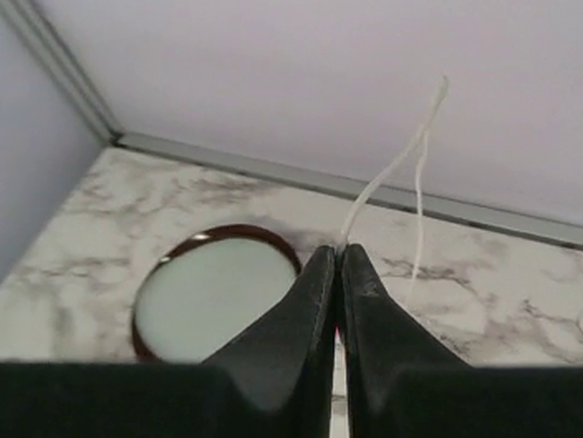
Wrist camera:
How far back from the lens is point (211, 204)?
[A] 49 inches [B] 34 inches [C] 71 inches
[B]
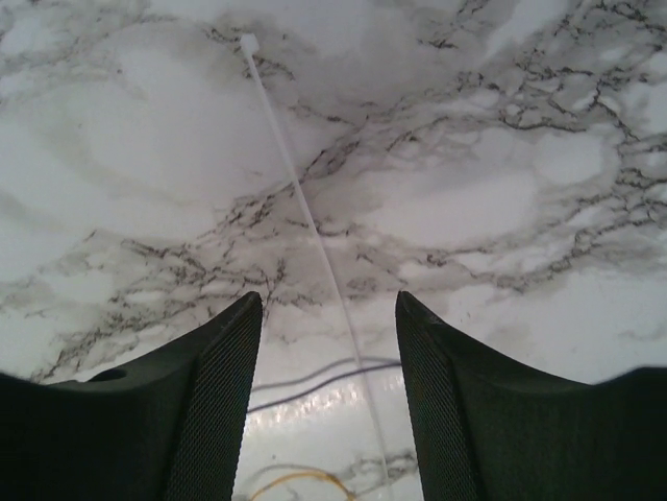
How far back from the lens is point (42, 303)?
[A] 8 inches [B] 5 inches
[A]
